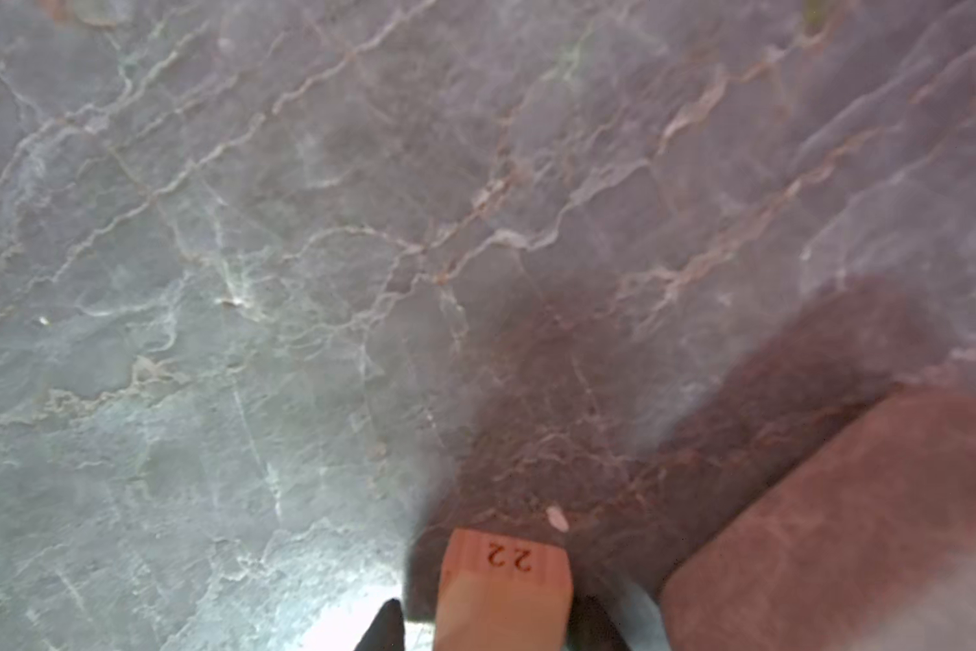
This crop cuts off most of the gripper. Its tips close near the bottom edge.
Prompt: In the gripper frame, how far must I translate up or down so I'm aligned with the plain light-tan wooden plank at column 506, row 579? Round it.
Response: Up by 0.02 m.

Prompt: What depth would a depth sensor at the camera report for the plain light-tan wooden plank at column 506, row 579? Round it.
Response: Approximately 0.08 m.

